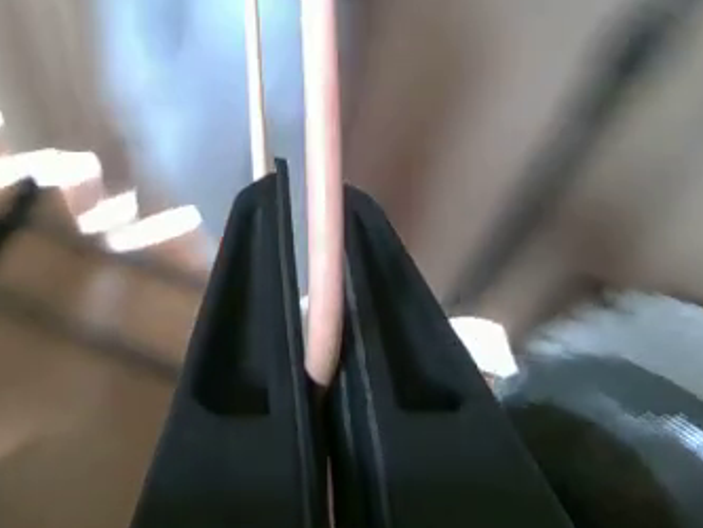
| the spot at (x=45, y=516) distance to camera | 0.987 m |
| camera depth of the spot at (x=51, y=288) | 1.128 m |
| depth of the spot at (x=117, y=510) | 1.010 m |
| the spot at (x=100, y=520) observed depth | 1.000 m |
| estimated 3D distance, the spot at (x=51, y=288) to the spot at (x=45, y=516) | 0.370 m |
